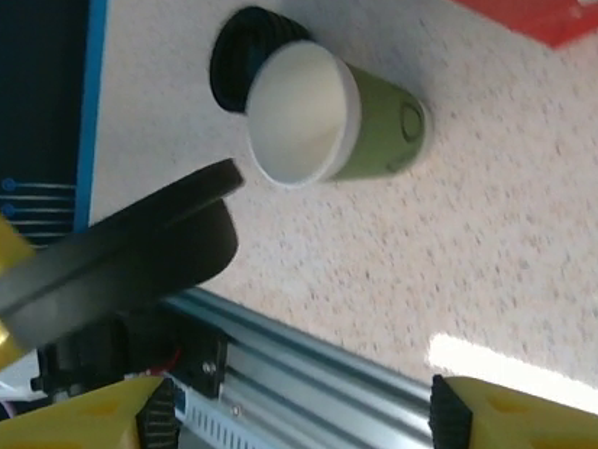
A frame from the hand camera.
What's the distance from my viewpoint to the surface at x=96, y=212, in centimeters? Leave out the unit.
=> 78.6
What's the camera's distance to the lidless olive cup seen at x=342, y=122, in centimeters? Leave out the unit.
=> 31.4
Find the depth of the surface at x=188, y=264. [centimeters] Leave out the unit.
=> 13.7
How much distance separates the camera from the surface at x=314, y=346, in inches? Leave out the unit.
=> 19.1
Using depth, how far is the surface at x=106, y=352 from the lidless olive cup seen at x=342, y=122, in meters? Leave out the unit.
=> 0.347
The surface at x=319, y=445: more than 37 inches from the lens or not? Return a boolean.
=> false
